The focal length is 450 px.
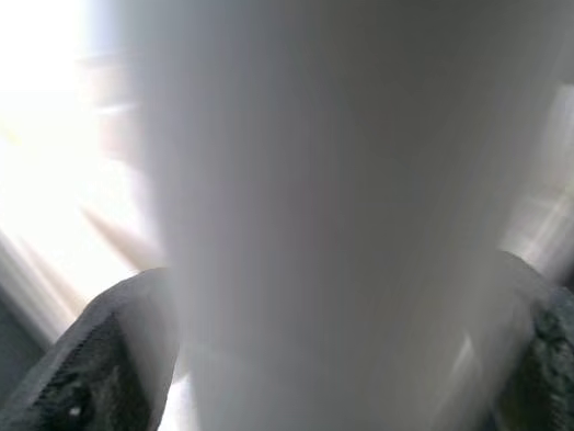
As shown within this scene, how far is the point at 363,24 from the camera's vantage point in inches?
2.48

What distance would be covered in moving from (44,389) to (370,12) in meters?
0.069

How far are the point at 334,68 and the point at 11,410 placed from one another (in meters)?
0.067

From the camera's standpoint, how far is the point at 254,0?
2.45 inches

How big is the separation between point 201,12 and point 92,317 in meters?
0.051

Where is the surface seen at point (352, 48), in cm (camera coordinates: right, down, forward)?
(0.9, -2.4, 6.4)

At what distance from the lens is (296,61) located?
0.068 m

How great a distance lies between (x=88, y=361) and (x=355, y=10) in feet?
0.208

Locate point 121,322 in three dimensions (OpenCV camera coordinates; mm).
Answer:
(-27, 18, 72)

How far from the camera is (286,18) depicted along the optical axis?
0.202 feet

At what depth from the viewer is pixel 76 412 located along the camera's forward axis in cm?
6.1

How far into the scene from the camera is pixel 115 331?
70 millimetres

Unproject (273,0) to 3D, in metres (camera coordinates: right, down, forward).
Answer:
(-0.002, -0.029, 0.061)

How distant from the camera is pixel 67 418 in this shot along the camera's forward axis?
60mm

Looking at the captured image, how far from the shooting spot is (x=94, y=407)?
0.209 ft

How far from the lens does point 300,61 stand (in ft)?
0.223
